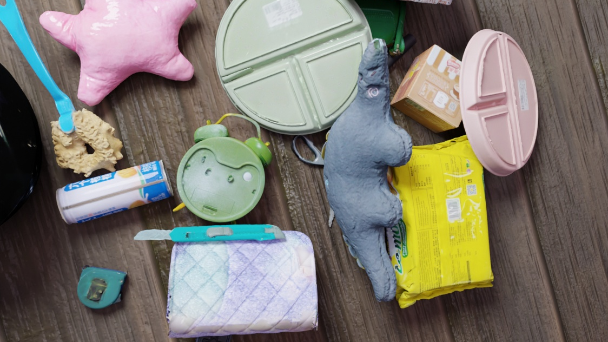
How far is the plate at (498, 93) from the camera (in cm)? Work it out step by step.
Opposite edges: (499, 31), (498, 176)
Real size ≈ 22.3 cm
Size in the image = sqrt((499 - 498)^2 + (176 - 31)^2) = 145 px
Focal length ≈ 500 px
Distance = focal length * real size / size in the image = 500 * 22.3 / 145 = 76.9 cm
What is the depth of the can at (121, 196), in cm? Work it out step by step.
Opposite edges: (57, 207), (167, 177)
Real size ≈ 15.1 cm
Size in the image = sqrt((167 - 57)^2 + (207 - 177)^2) = 114 px
Distance = focal length * real size / size in the image = 500 * 15.1 / 114 = 66.2 cm
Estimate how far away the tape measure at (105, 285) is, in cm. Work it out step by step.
Opposite edges: (77, 287), (122, 287)
Real size ≈ 6.1 cm
Size in the image = 122 - 77 = 45 px
Distance = focal length * real size / size in the image = 500 * 6.1 / 45 = 67.8 cm
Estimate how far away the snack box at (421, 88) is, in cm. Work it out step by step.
Opposite edges: (455, 57), (417, 121)
Real size ≈ 11.7 cm
Size in the image = sqrt((455 - 417)^2 + (121 - 57)^2) = 74 px
Distance = focal length * real size / size in the image = 500 * 11.7 / 74 = 79.1 cm
